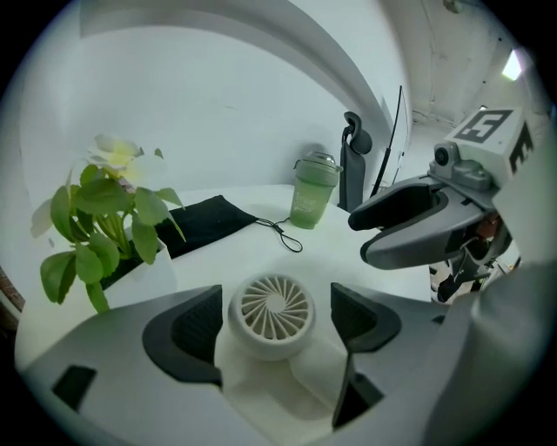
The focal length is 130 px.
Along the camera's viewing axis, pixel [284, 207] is 36.5cm out.
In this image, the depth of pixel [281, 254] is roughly 20.1cm.
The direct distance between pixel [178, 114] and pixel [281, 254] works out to 49.9cm.
